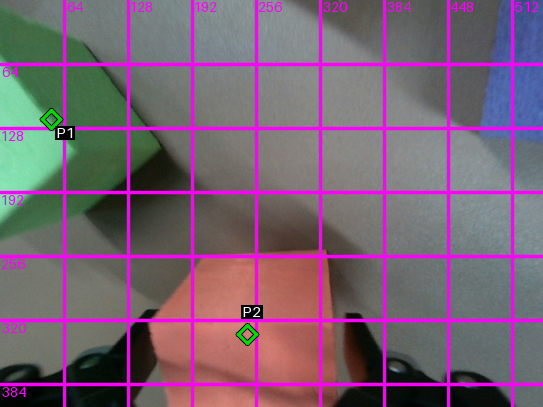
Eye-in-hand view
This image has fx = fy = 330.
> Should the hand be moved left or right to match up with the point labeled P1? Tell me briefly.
Hmm, left.
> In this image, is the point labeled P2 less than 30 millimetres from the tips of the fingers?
no
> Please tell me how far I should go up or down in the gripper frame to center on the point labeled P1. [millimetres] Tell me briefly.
Target offset 94 millimetres up.
